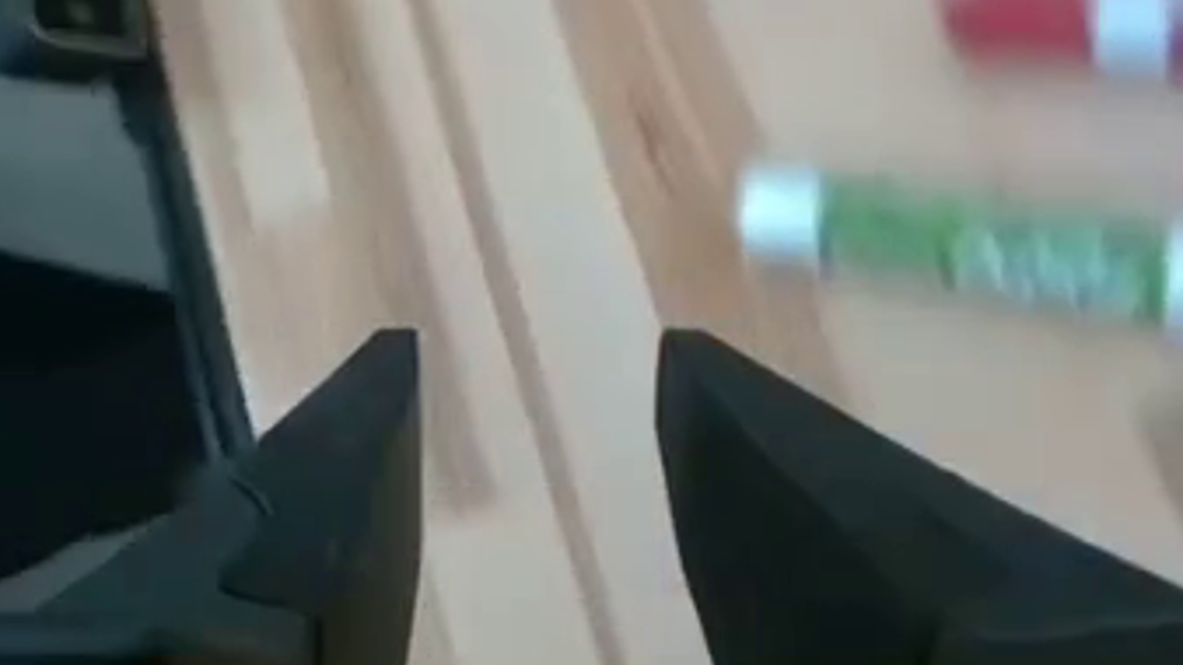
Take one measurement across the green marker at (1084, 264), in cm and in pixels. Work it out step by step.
Real span ≈ 2.0 cm
Edges: (1078, 316), (1091, 216)
Span in the image = √((1091 − 1078)² + (316 − 216)²) = 101 px
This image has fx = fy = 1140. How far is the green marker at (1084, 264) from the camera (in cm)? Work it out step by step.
Distance = focal length × real span / span in the image = 1140 × 2.0 / 101 = 22.6 cm
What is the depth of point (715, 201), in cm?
26.8
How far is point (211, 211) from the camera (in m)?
0.365
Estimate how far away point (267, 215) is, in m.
0.351
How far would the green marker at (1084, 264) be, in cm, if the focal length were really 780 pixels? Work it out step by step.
Distance = focal length × real span / span in the image = 780 × 2.0 / 101 = 15.4 cm
